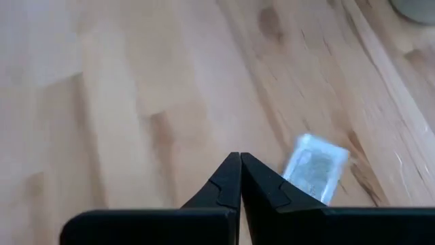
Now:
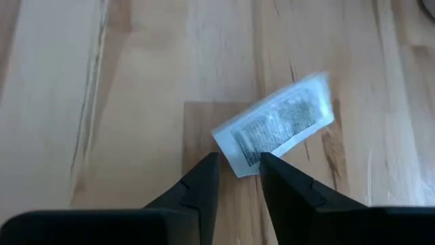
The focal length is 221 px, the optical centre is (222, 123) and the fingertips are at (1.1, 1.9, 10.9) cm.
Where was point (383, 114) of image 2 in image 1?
[400, 129]
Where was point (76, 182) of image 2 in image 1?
out of view
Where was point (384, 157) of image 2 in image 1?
[415, 168]
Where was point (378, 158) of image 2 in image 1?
[409, 170]
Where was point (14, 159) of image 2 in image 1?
out of view
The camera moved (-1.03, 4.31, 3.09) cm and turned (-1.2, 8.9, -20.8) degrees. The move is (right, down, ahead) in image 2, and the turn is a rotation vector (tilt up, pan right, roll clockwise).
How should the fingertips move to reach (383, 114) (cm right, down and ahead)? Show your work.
Same point in image 1: (400, 129)
Lens distortion: small
Without the rotation = (400, 129) rotated by (1.2, -8.9, 20.8) degrees = (338, 175)
Shift in y = 175 − 114 = 61 px
Pixels from centre = 175 − 123 = 52 px
Depth = (focal length × move down − pixels from centre × move ahead) / shift = (221 × 4.31 − 52 × 3.09) / 61 = (952.51 − 160.68) / 61 = 791.83 / 61 = 13.0 cm
Right of the camera = (x − centre x) × depth / focal length = (383 − 222) × 13.0 / 221 = 9.5 cm
Down from the camera = (y − centre y) × depth / focal length = (114 − 123) × 13.0 / 221 = -0.5 cm
From the fingertips = (right, down, depth) − fingertips = (9.5, -0.5, 13.0) − (1.1, 1.9, 10.9) = (8.4, -2.4, 2.1) cm
Between the fingers? no
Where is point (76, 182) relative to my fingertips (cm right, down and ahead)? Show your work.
Same point in image 1: out of view, so can't triangulate
Depth ≈ 10.5 cm
Right of the camera = (x − centre x) × depth / focal length = (76 − 222) × 10.5 / 221 = -6.9 cm
Down from the camera = (y − centre y) × depth / focal length = (182 − 123) × 10.5 / 221 = 2.8 cm
From the fingertips = (right, down, depth) − fingertips = (-6.9, 2.8, 10.5) − (1.1, 1.9, 10.9) = (-8.0, 0.9, -0.4) cm
Between the fingers? no
